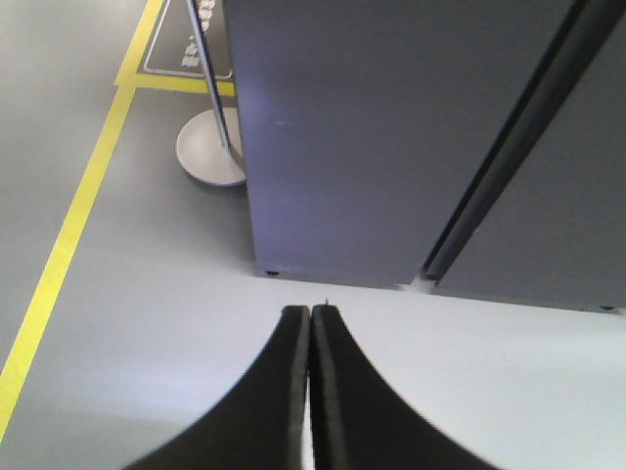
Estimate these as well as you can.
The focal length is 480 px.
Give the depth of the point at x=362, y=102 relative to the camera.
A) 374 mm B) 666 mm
B) 666 mm
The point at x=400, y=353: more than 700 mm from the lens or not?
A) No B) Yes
B) Yes
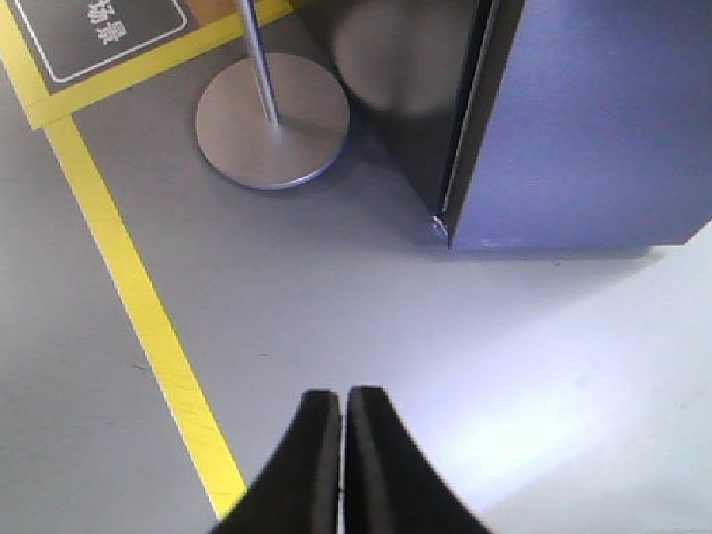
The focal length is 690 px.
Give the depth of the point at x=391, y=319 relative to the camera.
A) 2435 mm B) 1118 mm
B) 1118 mm
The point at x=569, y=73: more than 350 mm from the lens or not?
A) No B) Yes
B) Yes
